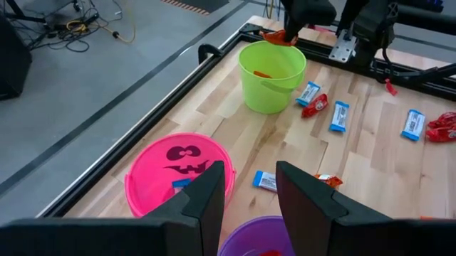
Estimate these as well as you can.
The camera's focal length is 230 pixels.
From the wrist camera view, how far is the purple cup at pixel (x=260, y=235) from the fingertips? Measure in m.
~0.229 metres
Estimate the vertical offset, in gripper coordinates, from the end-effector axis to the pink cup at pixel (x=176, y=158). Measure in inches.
5.0 inches down
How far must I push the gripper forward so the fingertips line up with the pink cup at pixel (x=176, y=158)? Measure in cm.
~26.0 centimetres
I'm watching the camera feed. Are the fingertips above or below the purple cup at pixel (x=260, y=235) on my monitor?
above
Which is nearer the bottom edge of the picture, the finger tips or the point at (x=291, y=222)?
the point at (x=291, y=222)
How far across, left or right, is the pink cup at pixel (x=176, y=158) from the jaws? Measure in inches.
4.1 inches left
